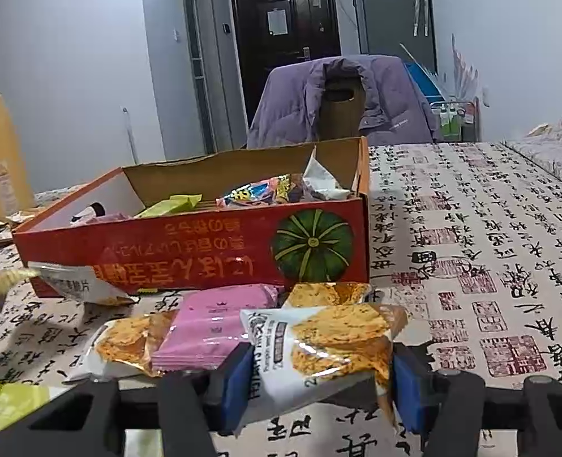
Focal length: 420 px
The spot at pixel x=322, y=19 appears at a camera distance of 4377 millimeters.
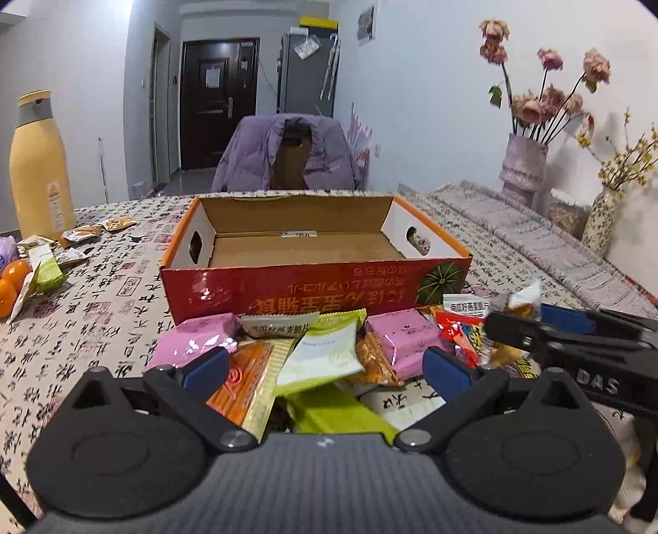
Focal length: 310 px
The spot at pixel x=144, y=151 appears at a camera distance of 2638 millimeters.
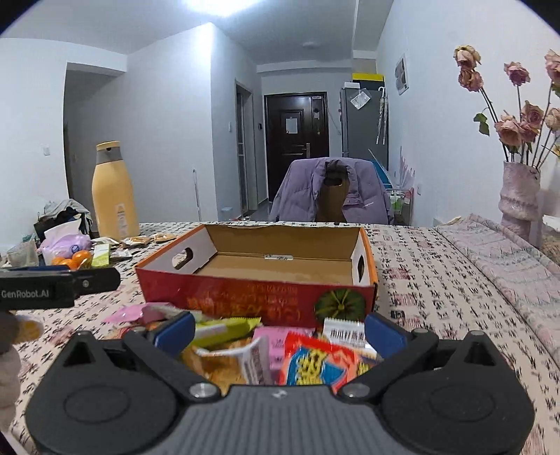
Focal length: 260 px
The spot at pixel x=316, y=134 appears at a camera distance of 4409 millimeters.
